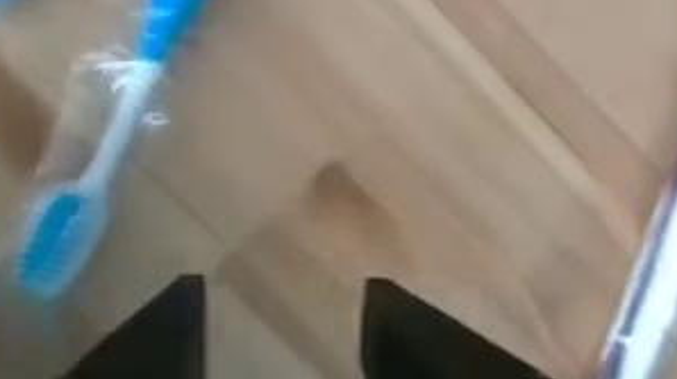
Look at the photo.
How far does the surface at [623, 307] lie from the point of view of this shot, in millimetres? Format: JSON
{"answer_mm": 207}

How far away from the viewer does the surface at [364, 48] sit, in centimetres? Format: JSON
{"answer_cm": 19.1}

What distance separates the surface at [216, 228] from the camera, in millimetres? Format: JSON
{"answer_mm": 190}

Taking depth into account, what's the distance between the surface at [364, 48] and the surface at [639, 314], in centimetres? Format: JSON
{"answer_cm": 10.2}

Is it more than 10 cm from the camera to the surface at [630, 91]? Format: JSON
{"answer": true}

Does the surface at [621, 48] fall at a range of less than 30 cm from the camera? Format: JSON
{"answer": true}

